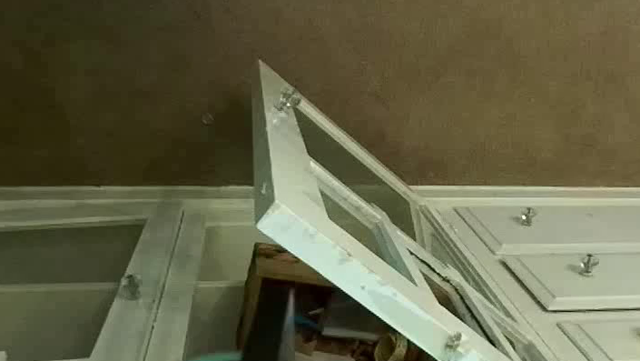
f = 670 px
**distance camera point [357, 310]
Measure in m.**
1.09 m.

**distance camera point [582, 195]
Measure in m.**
1.53 m.

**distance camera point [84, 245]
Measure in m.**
1.30 m.

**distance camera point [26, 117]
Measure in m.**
1.39 m.

